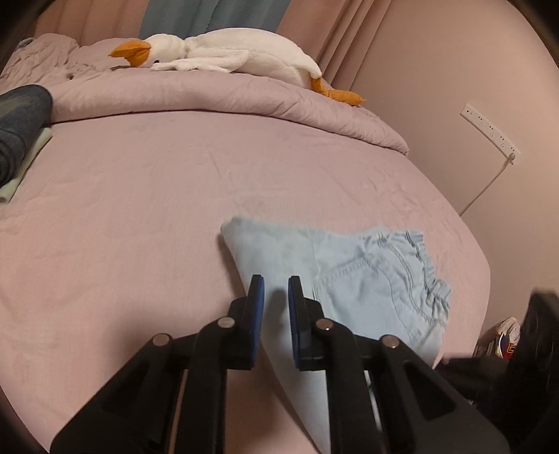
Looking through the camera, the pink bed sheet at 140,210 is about 18.2 centimeters away.
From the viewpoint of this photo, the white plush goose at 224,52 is 43.9 centimeters away.
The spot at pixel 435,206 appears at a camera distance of 51.0 centimeters.
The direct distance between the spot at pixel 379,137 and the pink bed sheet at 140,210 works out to 78.4 centimeters.
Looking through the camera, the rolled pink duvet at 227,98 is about 39.4 centimeters away.
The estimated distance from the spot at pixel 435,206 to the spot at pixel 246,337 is 64.9 centimeters.
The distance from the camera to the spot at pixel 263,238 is 17.7 centimeters.
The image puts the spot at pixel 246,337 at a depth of 7.3 centimeters.
